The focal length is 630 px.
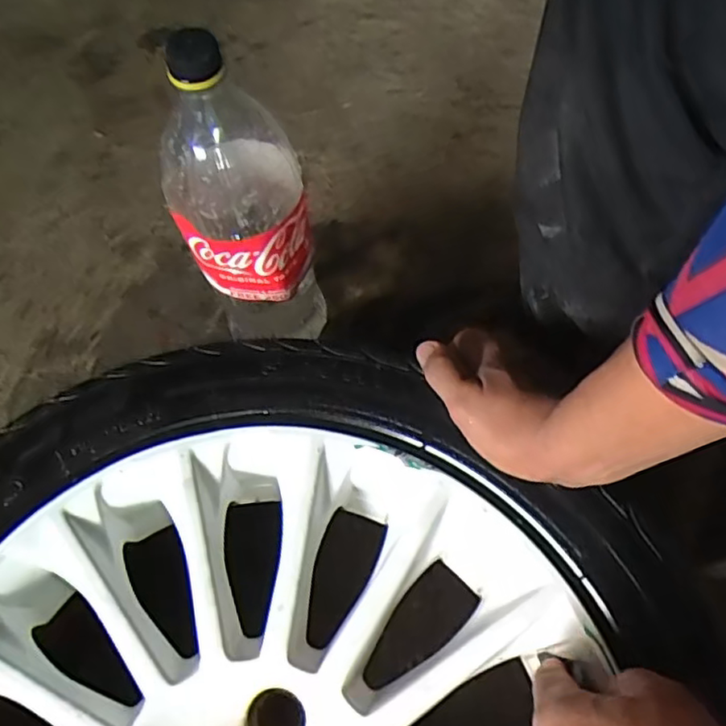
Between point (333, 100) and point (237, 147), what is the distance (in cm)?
38.3

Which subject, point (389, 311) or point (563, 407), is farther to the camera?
point (389, 311)

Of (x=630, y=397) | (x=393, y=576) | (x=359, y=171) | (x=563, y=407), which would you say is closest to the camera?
(x=630, y=397)

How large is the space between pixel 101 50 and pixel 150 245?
0.369 meters

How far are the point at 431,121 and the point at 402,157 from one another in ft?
0.209

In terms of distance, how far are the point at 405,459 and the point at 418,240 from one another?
0.346 meters

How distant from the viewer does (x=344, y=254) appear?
71.2 centimetres

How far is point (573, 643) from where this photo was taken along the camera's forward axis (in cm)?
36.7

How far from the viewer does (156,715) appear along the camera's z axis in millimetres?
357

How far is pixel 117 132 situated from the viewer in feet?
2.621

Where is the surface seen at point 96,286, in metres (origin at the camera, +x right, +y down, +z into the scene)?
(-0.301, -0.087, 0.713)

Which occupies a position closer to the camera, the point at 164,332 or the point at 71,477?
the point at 71,477

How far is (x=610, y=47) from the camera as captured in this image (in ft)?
0.833

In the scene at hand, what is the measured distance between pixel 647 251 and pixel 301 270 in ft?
0.839

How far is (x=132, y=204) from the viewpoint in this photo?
73.9 cm

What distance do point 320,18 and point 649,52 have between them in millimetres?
707

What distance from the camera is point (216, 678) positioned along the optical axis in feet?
1.187

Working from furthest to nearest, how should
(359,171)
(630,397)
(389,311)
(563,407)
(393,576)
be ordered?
(359,171), (389,311), (393,576), (563,407), (630,397)

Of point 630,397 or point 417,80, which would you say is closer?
point 630,397

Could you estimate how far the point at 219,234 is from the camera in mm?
432

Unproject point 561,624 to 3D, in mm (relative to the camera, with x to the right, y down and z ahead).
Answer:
(116, 152, 368)

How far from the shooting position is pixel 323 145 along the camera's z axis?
782mm

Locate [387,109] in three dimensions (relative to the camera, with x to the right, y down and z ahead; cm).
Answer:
(3.1, -31.8, 78.9)
